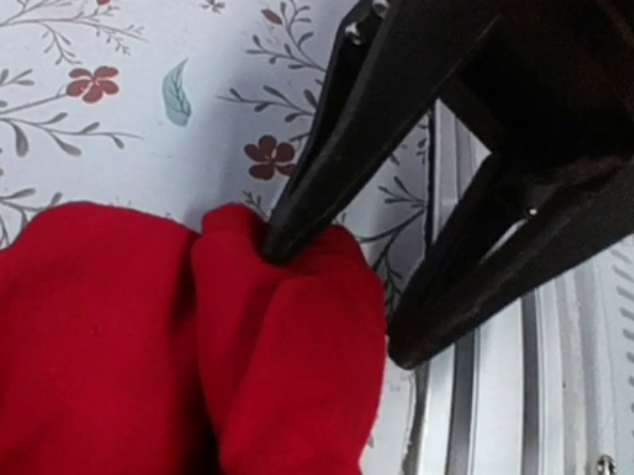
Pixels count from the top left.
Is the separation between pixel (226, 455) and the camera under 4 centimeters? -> no
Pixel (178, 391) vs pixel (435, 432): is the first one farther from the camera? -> no
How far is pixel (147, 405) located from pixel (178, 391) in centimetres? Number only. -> 0.7
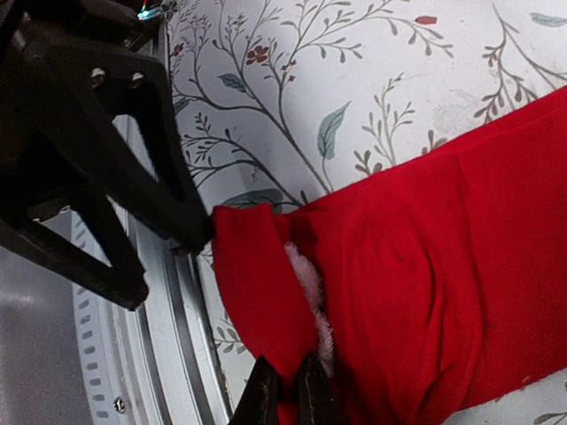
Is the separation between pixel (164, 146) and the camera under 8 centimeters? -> no
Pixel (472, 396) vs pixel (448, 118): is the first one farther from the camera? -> no
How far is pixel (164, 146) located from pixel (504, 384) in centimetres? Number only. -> 14.0
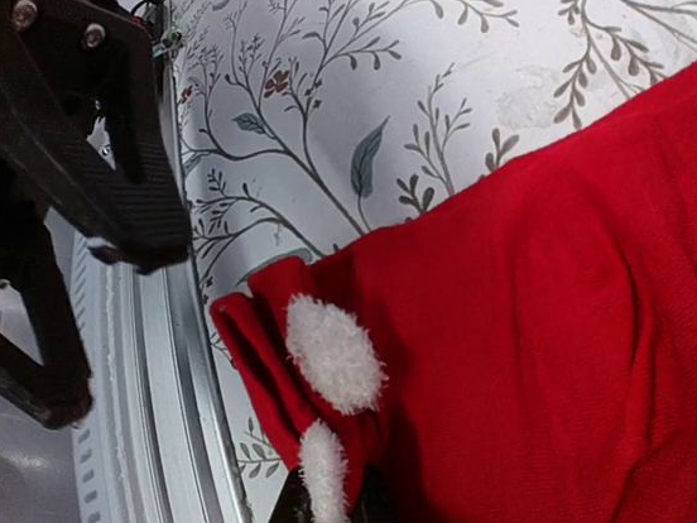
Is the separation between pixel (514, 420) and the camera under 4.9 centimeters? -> no
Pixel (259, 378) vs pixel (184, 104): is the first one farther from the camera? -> no
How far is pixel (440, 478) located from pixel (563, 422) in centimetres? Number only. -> 2.7
